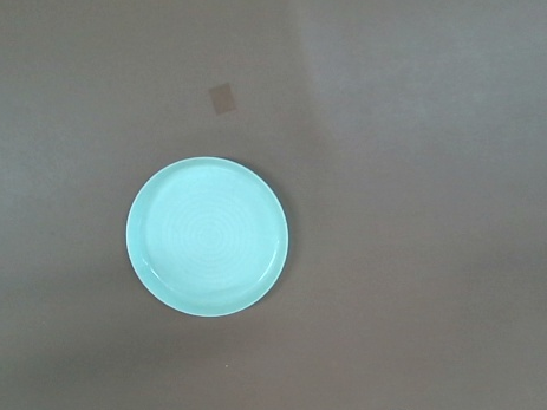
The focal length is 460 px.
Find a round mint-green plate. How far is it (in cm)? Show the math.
Pixel: (207, 236)
Edge pixels: (149, 179), (265, 295)
Apparent span = √((265 - 149)² + (295 - 179)²) = 164 px
Real span ≈ 18.9 cm
Depth = focal length × real span / apparent span = 460 × 18.9 / 164 = 53.0 cm
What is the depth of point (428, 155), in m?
0.52
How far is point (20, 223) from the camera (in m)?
0.53
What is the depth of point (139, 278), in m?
0.54
